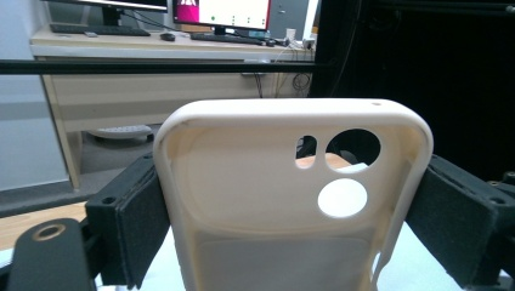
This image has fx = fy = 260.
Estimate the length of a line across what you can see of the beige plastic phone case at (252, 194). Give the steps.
Real span: about 7.5 cm
Endpoints: (164, 194), (412, 194)
Span in the image = 412 - 164 = 248 px
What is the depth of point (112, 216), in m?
0.060
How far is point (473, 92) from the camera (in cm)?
108.6
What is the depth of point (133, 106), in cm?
135.8
